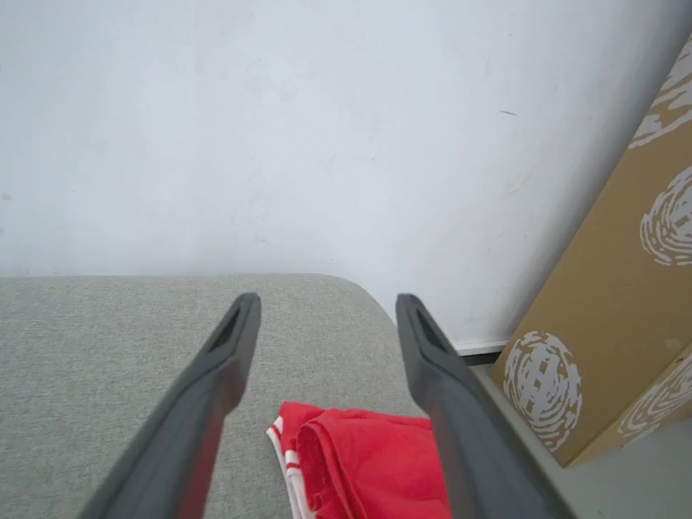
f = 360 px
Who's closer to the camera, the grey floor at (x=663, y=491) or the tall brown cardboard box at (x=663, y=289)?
the tall brown cardboard box
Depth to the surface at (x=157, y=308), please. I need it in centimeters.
34.9 cm
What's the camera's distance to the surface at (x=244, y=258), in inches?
22.0 in
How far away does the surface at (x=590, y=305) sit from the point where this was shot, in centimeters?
65.0 cm
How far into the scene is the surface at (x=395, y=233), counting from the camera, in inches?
24.7 in
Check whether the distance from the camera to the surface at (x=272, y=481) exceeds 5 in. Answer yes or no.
yes
